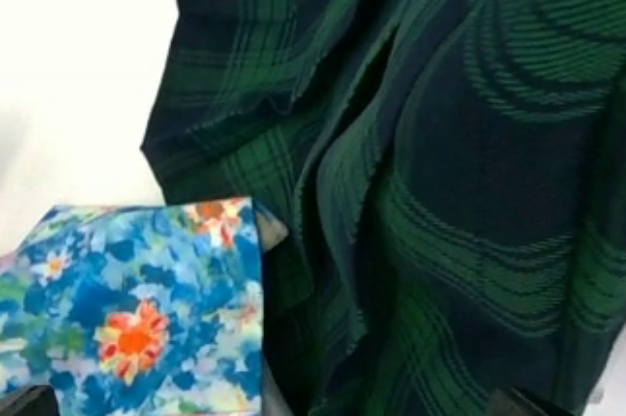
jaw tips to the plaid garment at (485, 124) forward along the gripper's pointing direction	3.8 cm.
